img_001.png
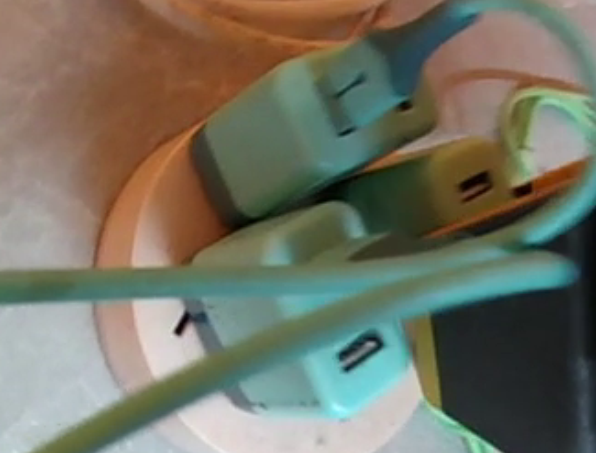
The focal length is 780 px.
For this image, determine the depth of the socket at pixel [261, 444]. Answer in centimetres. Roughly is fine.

19 centimetres

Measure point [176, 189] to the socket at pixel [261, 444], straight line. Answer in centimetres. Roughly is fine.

7 centimetres

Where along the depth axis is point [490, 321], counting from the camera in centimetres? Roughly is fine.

14 centimetres

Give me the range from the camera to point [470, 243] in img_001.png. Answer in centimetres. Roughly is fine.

13 centimetres

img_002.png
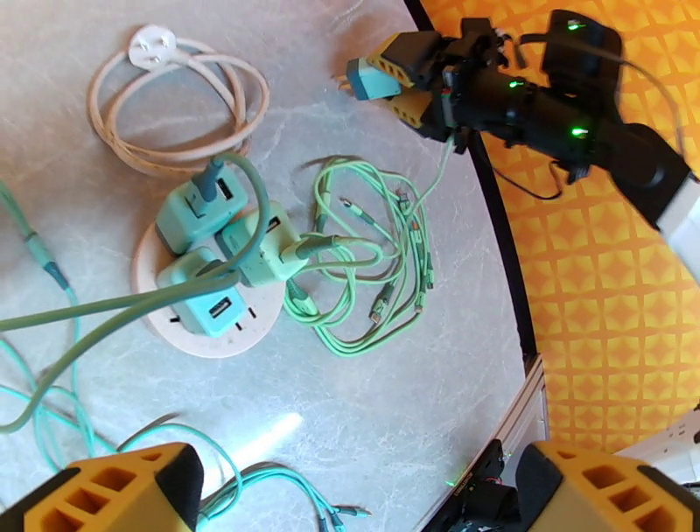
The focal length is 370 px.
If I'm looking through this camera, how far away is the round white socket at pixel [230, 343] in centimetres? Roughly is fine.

21 centimetres

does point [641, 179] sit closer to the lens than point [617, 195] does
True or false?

True

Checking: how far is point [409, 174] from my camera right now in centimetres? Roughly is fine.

39 centimetres

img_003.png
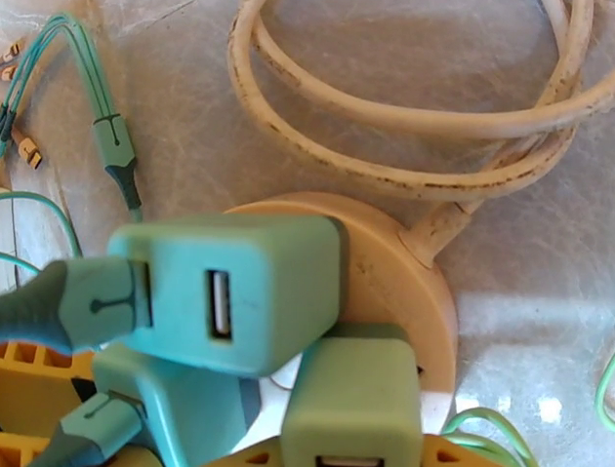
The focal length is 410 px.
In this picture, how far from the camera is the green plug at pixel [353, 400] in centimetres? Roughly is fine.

7 centimetres

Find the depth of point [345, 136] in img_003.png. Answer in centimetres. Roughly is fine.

13 centimetres

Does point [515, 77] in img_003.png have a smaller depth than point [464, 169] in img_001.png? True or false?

True

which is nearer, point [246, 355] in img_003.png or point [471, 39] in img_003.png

Point [246, 355] in img_003.png

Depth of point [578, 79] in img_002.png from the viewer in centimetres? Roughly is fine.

19 centimetres

